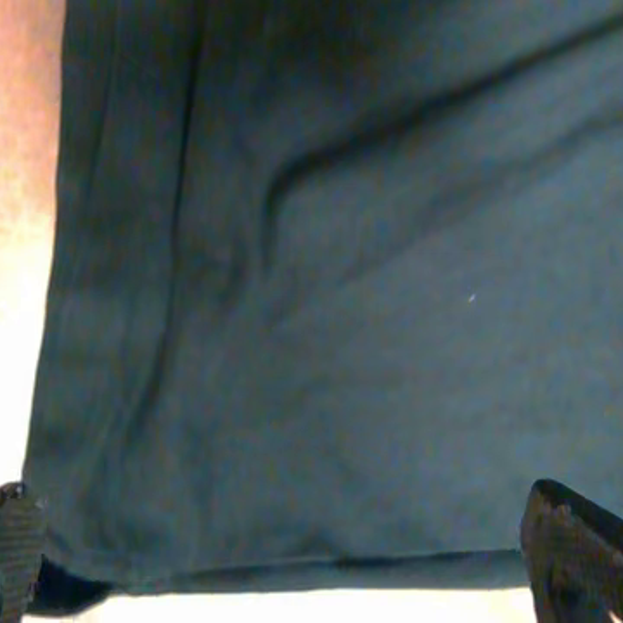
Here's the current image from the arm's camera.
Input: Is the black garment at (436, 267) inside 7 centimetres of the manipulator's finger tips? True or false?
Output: false
